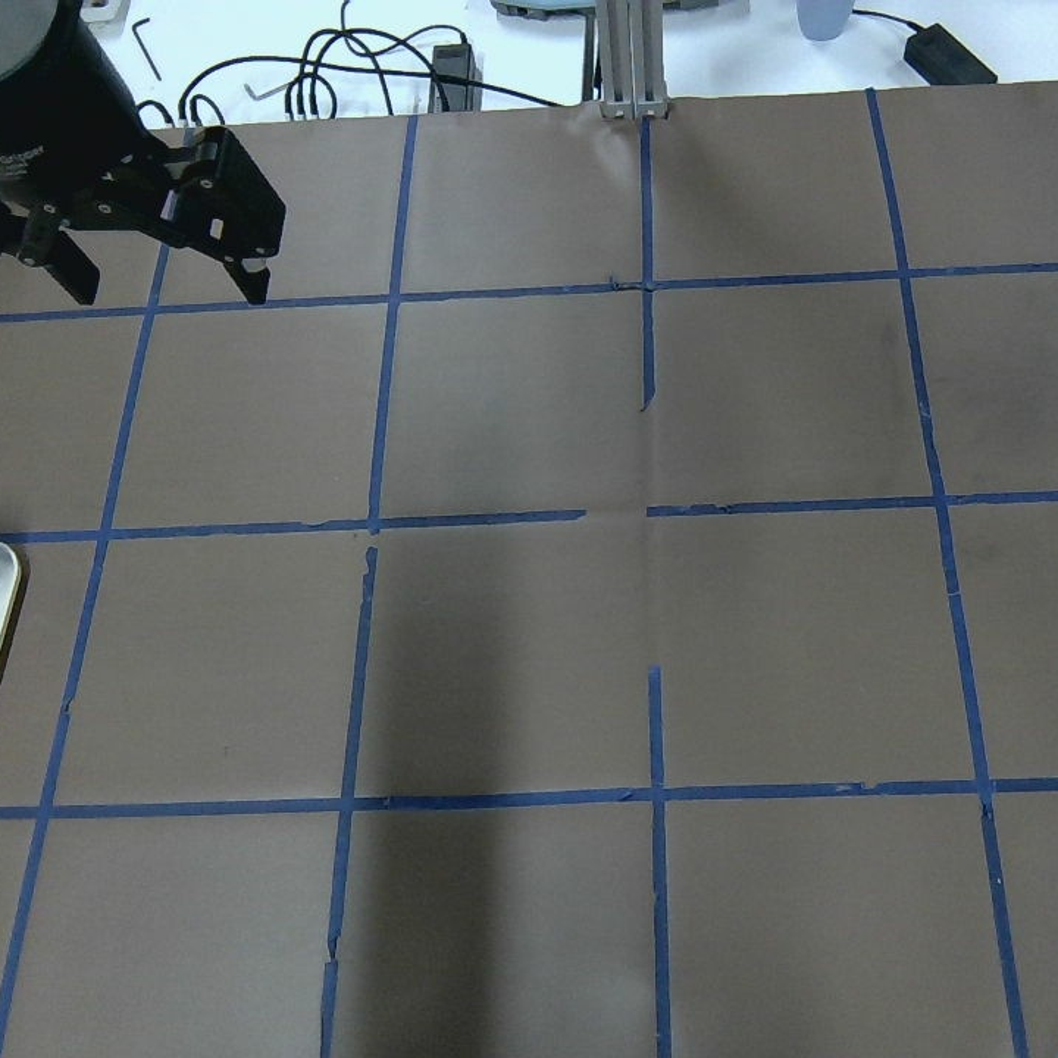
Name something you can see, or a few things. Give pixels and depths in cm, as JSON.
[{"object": "blue cup on desk", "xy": [819, 19], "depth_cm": 118.3}, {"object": "black power adapter", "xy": [930, 50], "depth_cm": 116.2}, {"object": "black allen key", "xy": [135, 25], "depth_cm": 128.9}]
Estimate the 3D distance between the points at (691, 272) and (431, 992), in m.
0.662
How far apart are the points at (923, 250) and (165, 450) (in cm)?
73.5
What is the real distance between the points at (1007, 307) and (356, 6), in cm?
88.8
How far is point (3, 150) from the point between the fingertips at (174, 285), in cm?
14.8
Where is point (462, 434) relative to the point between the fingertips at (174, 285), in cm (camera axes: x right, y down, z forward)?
8.8, 4.2, 39.0
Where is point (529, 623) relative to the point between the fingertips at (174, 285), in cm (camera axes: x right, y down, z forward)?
15.7, 20.6, 31.0
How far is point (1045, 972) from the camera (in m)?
0.719
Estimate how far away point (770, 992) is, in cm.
72.1
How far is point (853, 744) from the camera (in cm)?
79.4
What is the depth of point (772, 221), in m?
1.003
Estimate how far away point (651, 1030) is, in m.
0.717
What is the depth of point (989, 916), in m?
0.738
